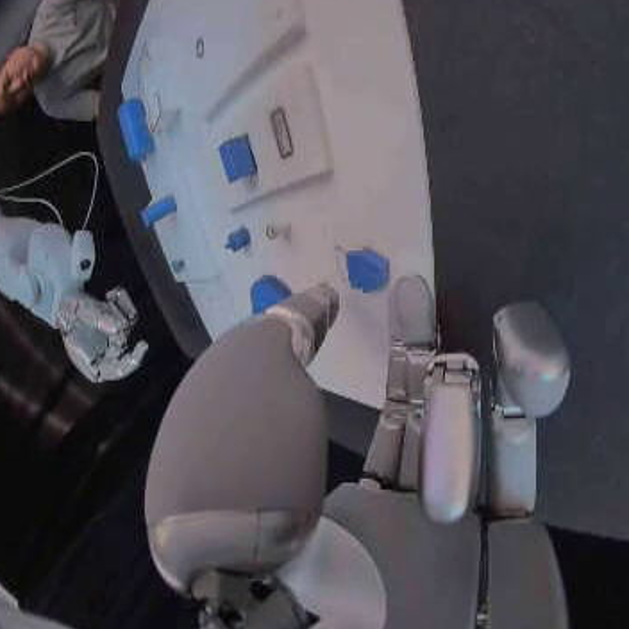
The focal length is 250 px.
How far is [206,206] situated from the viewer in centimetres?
22.8

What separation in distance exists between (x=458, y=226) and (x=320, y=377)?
17.5 cm

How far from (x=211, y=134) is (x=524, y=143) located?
218 mm

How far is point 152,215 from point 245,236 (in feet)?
0.407

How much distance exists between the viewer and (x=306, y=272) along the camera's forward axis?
187 millimetres

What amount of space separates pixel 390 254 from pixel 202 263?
23.3 centimetres

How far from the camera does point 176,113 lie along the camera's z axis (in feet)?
0.628

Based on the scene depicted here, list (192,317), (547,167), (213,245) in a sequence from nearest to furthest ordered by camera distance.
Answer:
(547,167)
(213,245)
(192,317)

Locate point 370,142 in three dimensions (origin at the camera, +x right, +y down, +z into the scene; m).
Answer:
(0.027, -0.074, 0.115)

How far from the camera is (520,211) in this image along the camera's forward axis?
0.085 meters

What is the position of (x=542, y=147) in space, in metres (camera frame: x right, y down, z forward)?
(0.096, -0.064, 0.067)

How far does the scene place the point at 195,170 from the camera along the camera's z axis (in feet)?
0.705

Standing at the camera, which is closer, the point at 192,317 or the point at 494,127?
the point at 494,127

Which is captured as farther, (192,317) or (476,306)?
(192,317)

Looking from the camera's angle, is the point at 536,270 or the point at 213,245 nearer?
the point at 536,270

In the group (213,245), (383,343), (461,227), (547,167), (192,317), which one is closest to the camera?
(547,167)

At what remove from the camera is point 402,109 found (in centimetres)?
9.8

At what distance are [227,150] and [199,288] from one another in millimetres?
237

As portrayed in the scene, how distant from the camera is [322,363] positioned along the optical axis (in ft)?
0.755

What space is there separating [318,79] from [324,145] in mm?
32

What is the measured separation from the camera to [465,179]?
9.7cm

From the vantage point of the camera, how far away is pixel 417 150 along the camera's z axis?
0.104m

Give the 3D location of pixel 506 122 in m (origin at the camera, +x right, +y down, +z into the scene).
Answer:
(0.081, -0.073, 0.073)
